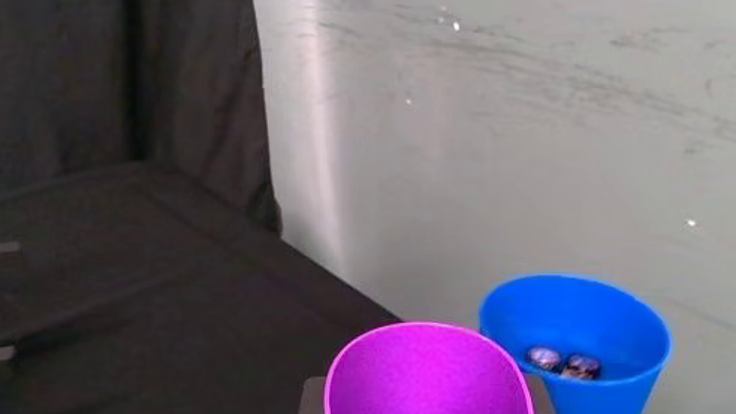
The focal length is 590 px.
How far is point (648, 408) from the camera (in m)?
0.66
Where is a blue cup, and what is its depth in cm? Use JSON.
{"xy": [566, 313], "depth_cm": 23.0}
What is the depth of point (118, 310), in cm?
50.7
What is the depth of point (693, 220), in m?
0.55
